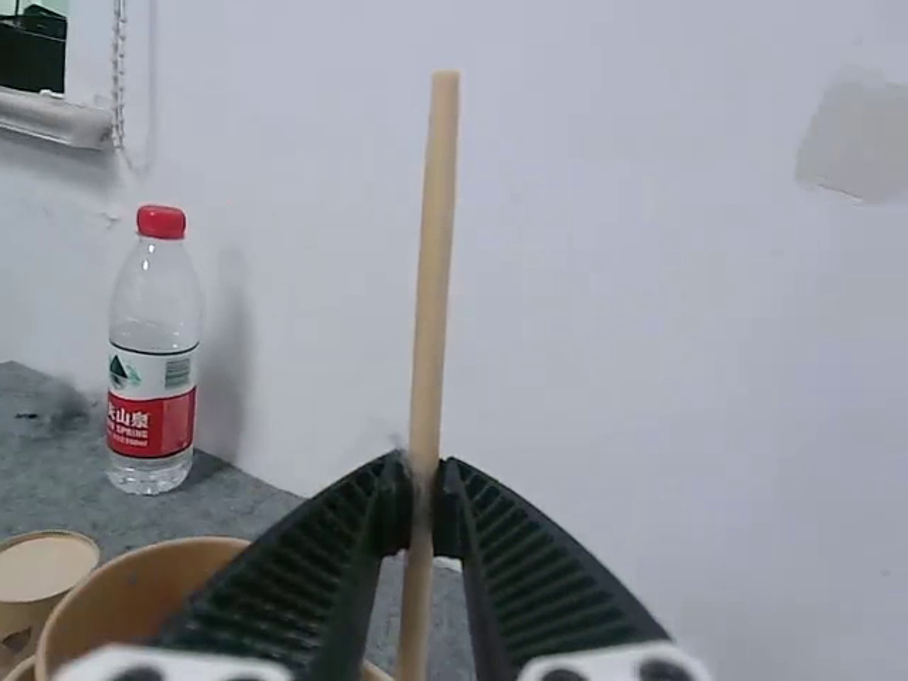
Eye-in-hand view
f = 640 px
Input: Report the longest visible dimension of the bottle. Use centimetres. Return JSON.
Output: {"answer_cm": 22.4}
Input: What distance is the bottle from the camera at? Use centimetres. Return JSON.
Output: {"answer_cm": 48.2}
